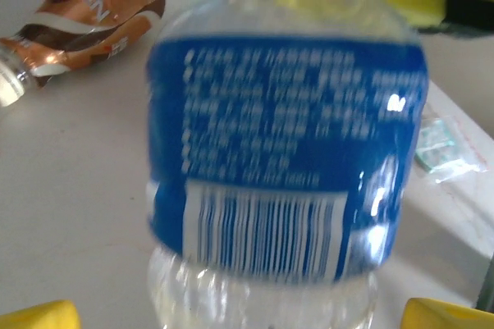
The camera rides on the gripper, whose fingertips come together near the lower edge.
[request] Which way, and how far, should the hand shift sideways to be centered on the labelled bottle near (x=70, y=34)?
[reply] left by 12.0 cm
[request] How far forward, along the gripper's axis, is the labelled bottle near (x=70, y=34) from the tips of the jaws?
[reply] 18.6 cm
